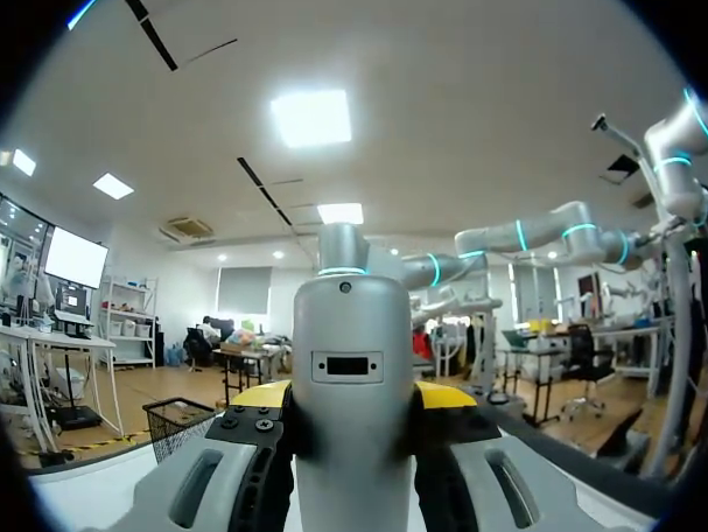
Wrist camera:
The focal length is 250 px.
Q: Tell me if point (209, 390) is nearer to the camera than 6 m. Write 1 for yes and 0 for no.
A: 1
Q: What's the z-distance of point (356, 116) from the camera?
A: 1.83 m
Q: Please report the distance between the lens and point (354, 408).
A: 0.07 m
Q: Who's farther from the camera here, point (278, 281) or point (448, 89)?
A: point (278, 281)
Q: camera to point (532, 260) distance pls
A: 4.19 m
